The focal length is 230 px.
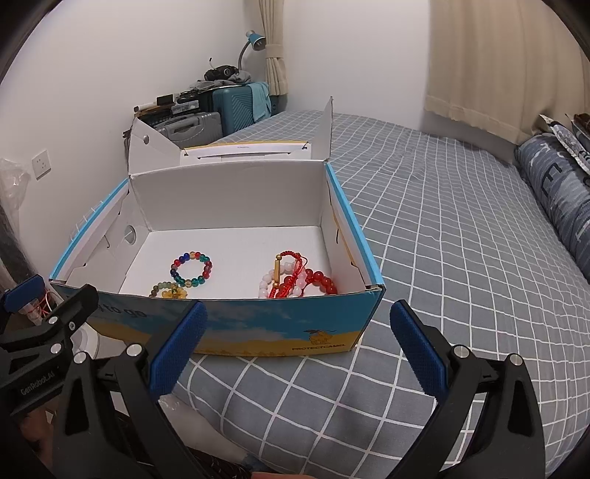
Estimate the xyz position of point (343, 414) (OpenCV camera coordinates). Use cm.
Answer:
(3.9, 16.2, 16.2)

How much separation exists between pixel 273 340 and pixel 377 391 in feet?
0.38

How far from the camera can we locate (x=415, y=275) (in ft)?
1.00

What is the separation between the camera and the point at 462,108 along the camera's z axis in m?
0.75

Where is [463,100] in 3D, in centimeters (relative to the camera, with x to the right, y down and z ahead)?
(78.2, -67.1, 72.9)

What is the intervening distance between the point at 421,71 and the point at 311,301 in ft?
4.24

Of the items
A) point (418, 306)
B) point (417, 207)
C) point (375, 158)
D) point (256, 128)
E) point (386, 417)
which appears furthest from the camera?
point (256, 128)

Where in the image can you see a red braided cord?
[291,282]

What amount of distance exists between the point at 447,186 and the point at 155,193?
78.2 centimetres

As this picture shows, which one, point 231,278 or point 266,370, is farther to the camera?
point 231,278

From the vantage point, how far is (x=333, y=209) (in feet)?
0.91

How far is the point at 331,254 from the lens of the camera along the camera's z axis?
0.31 meters

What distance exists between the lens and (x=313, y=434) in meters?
0.15

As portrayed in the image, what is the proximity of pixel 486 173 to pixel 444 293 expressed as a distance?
83.9cm

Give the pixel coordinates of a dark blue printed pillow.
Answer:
[556,191]

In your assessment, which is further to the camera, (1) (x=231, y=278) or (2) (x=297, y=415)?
(1) (x=231, y=278)

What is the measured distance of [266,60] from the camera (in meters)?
1.02

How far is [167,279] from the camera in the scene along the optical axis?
0.948ft

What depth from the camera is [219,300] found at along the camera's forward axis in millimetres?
141
